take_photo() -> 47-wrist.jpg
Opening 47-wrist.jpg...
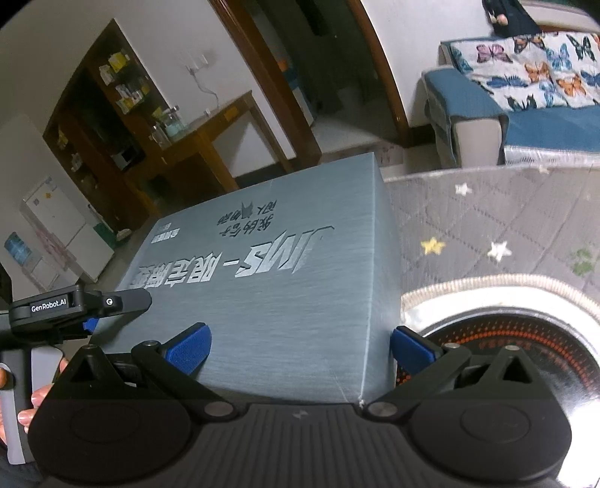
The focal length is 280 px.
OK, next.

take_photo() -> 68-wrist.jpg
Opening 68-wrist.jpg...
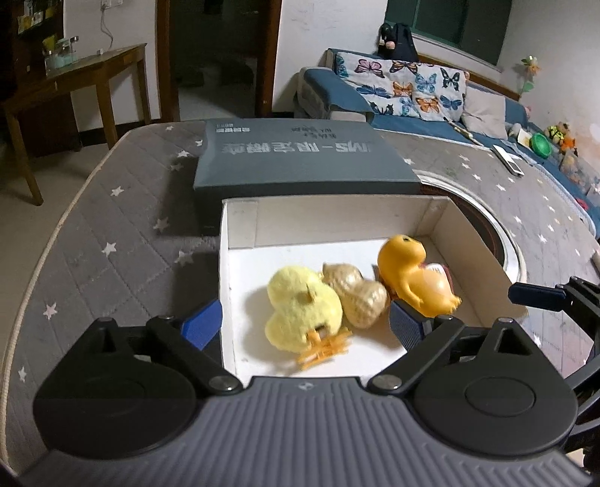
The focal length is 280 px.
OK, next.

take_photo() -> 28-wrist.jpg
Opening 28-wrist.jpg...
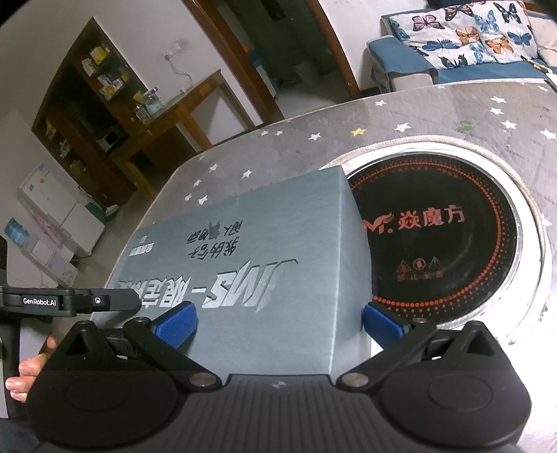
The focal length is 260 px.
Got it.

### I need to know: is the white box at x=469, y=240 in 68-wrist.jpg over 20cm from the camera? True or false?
True.

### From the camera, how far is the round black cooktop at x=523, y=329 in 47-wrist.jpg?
16.1cm.

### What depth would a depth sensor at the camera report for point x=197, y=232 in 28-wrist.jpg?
19.9cm.

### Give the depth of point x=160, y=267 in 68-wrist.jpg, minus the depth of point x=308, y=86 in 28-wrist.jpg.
-242.5cm.

